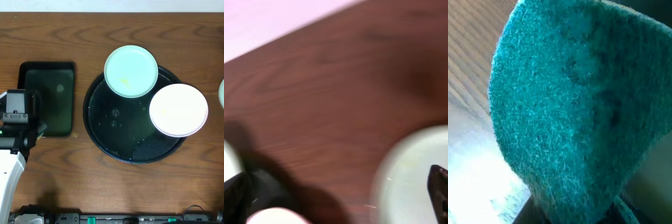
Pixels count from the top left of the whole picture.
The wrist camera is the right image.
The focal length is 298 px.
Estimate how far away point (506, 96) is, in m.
0.08
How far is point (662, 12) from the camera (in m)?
0.24
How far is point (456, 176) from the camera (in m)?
0.23
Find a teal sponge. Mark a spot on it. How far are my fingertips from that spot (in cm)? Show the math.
Where the fingertips would meet: pixel (566, 196), depth ~ 9.5 cm
Teal sponge: pixel (594, 109), depth ~ 7.0 cm
Forward = object depth - fingertip depth = 7.0 - 9.5 = -2.5 cm
Right of the fingertips ~ 0.7 cm
Down from the fingertips ~ -2.9 cm
Straight-line distance = sqrt(forward**2 + right**2 + down**2) = sqrt((-2.5)**2 + 0.7**2 + (-2.9)**2) = 3.9 cm
